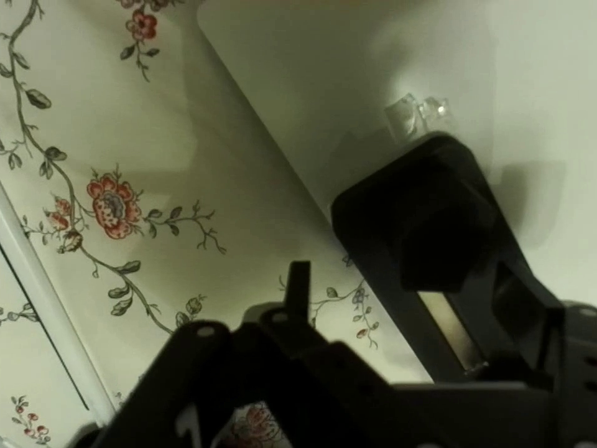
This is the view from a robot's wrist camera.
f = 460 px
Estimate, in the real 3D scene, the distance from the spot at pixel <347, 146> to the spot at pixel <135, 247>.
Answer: 10.5 centimeters.
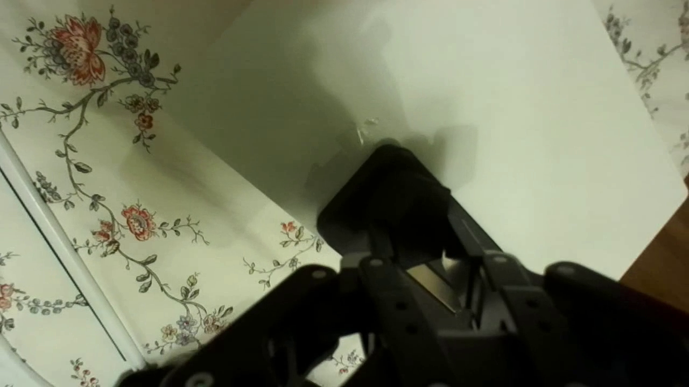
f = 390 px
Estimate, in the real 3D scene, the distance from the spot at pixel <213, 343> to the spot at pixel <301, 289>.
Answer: 2.8 centimeters.
